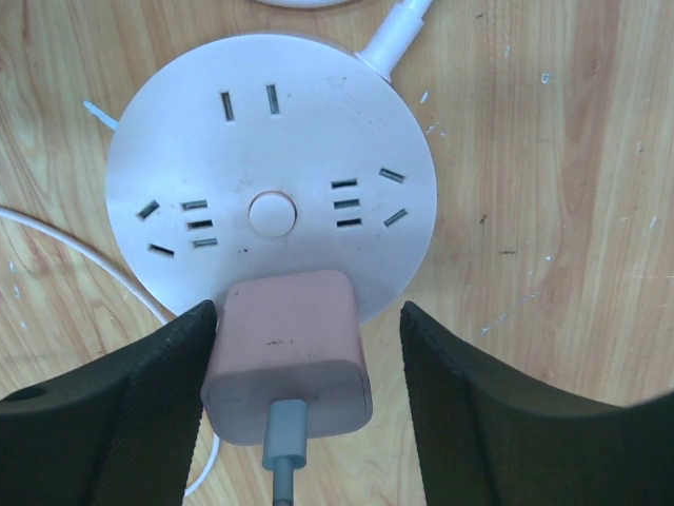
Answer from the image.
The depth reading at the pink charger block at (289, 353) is 111 millimeters.
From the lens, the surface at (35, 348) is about 191 millimeters away.
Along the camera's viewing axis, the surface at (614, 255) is 183 millimeters out.
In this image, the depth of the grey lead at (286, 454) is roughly 101 millimeters.
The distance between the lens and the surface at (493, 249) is 179 millimeters.
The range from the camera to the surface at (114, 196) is 134 millimeters.
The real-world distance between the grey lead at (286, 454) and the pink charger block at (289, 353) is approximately 23 millimeters.
